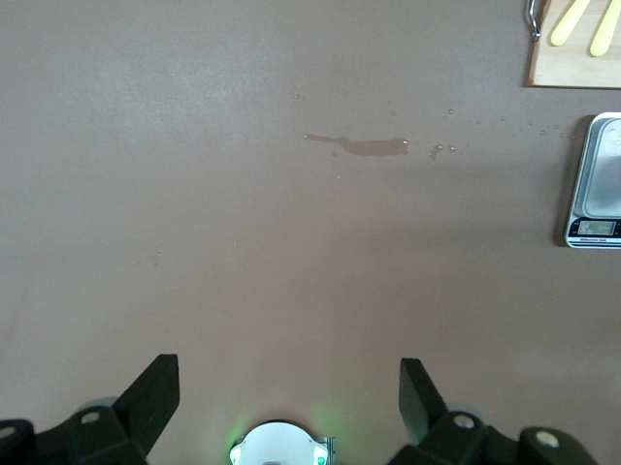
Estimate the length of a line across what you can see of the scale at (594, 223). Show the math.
Physical size ≈ 19.6 cm
Opposite edges: (592, 121), (592, 248)
Apparent size = 248 − 121 = 127 px
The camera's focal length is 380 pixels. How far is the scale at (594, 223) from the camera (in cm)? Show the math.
Distance from the camera = focal length × physical size ÷ apparent size = 380 × 19.6 ÷ 127 = 58.6 cm
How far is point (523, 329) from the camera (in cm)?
65.6
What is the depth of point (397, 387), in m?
0.69
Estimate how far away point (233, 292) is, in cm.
63.9
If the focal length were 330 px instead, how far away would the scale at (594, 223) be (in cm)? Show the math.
Distance from the camera = focal length × physical size ÷ apparent size = 330 × 19.6 ÷ 127 = 50.9 cm
